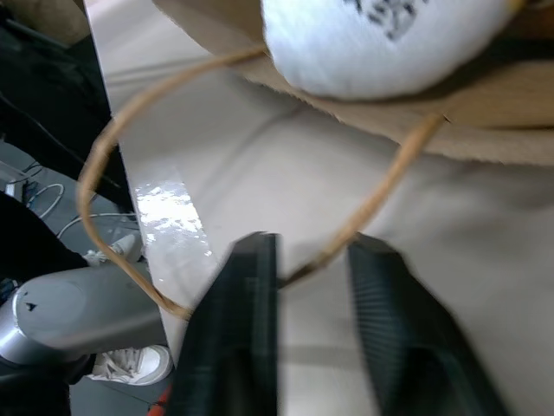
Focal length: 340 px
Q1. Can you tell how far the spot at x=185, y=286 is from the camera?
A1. 0.134 m

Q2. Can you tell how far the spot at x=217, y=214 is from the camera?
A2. 0.147 m

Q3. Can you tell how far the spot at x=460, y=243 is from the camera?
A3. 0.109 m

